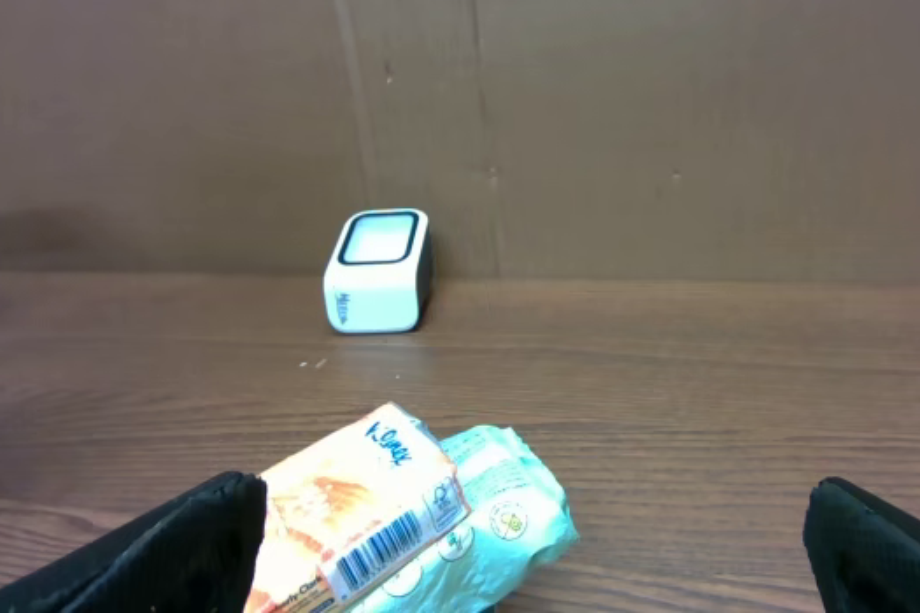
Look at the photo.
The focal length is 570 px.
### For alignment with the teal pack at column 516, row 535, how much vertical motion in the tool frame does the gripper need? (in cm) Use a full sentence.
The TCP, moving up or down in the tool frame to center on the teal pack at column 516, row 535, needs to go 7.9 centimeters down.

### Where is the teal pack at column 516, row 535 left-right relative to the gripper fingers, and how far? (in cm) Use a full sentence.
The TCP must translate sideways to align with the teal pack at column 516, row 535, by 0.7 centimeters to the left.

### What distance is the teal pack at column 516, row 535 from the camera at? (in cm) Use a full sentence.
From where the picture was taken, the teal pack at column 516, row 535 is about 18.8 centimeters away.

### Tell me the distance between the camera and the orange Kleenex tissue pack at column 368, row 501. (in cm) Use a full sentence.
The camera is separated from the orange Kleenex tissue pack at column 368, row 501 by 17.7 centimeters.

